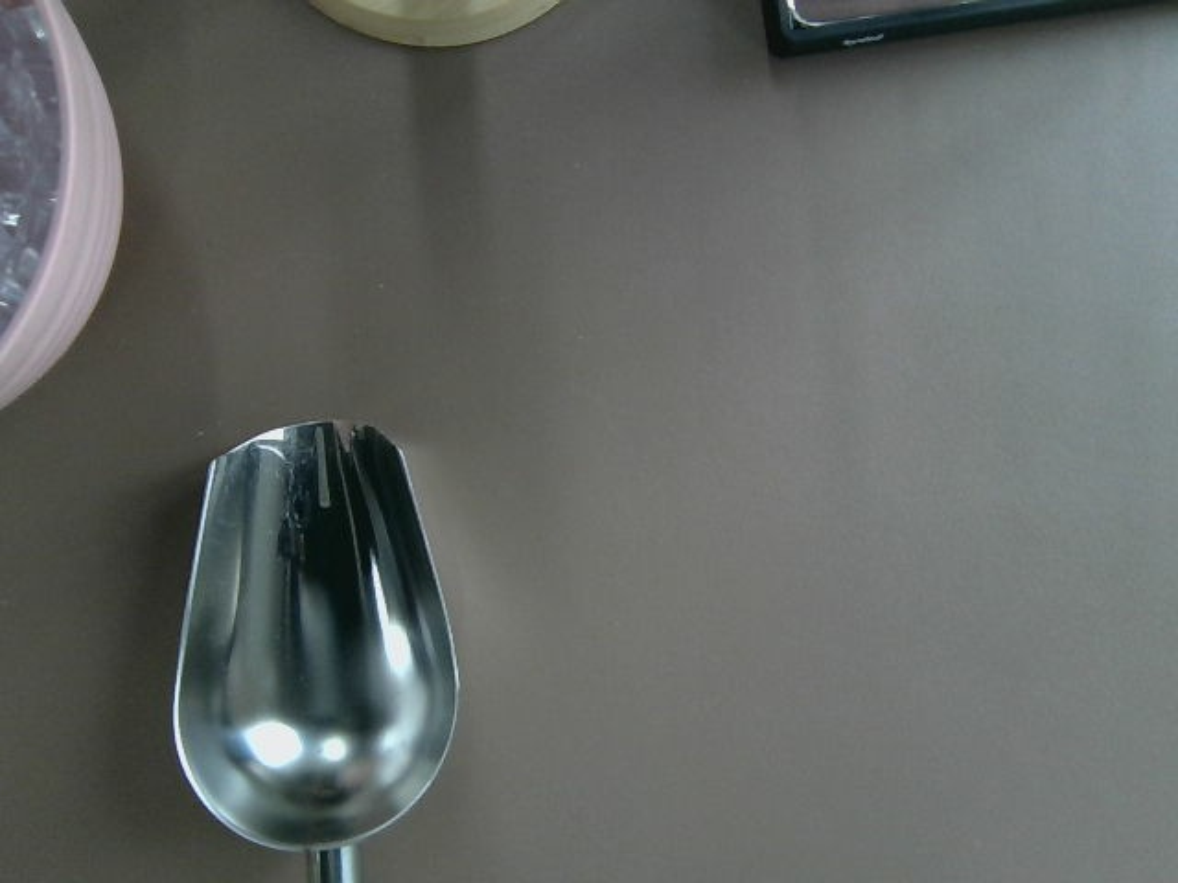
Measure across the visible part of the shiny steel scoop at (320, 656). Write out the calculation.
Physical size: about 15.0 cm
Edge pixels: (297, 849), (348, 425)
Size in the image = sqrt((348 - 297)^2 + (849 - 425)^2) = 427 px
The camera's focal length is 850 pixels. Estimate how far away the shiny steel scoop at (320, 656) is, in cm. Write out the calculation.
Depth = focal length * physical size / size in the image = 850 * 15.0 / 427 = 29.9 cm
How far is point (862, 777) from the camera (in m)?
0.344
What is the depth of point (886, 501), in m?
0.342
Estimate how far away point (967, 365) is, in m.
0.342
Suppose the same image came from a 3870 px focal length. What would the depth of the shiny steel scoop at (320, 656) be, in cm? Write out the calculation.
Depth = focal length * physical size / size in the image = 3870 * 15.0 / 427 = 135.9 cm
